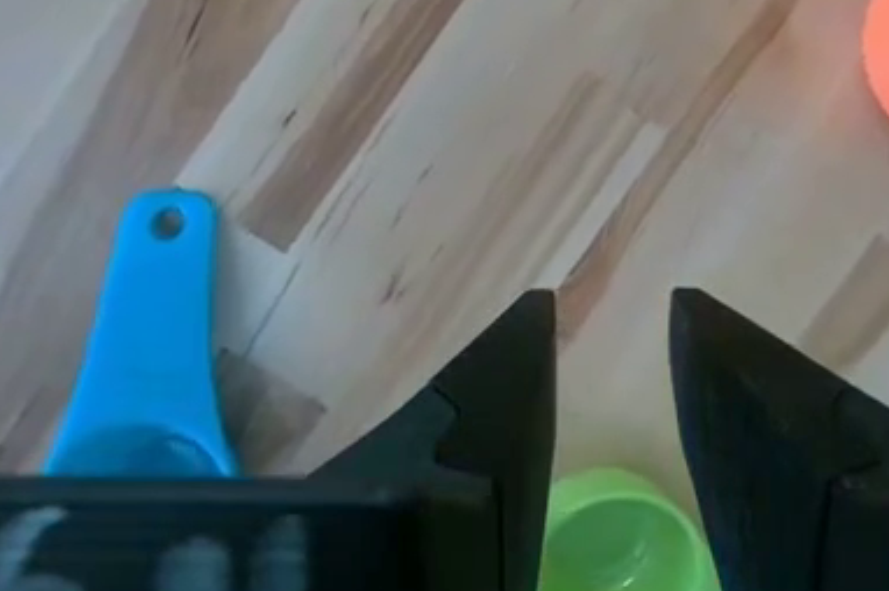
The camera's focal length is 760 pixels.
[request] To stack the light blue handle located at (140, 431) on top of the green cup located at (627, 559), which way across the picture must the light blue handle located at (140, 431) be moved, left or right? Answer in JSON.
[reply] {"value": "right"}
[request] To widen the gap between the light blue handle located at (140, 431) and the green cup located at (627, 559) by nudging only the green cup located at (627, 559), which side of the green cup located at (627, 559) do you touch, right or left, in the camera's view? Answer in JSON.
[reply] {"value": "left"}
